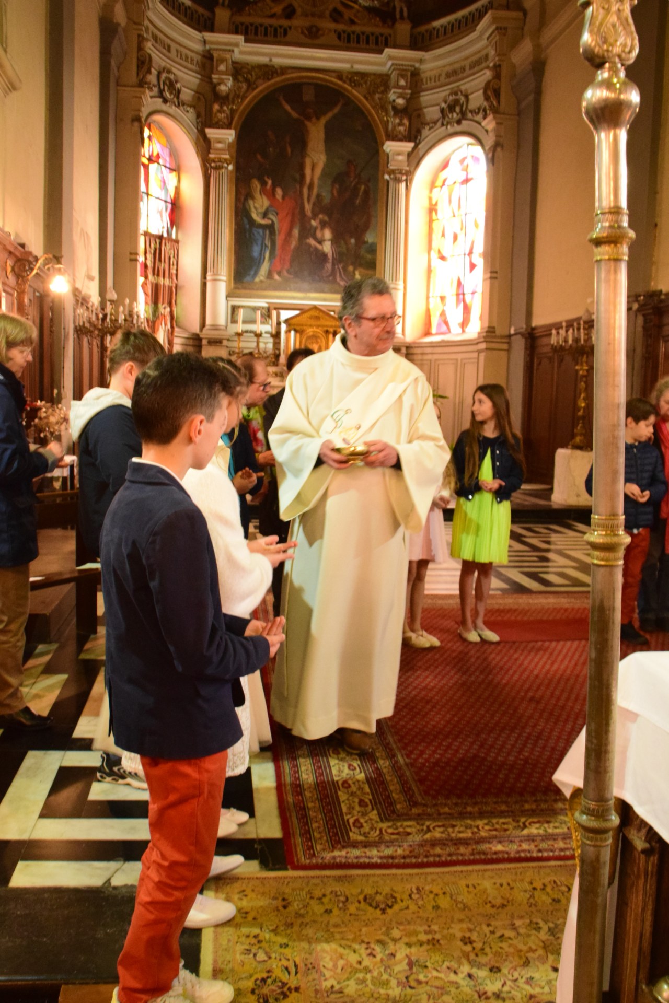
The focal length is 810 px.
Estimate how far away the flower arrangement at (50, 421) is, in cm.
501.2
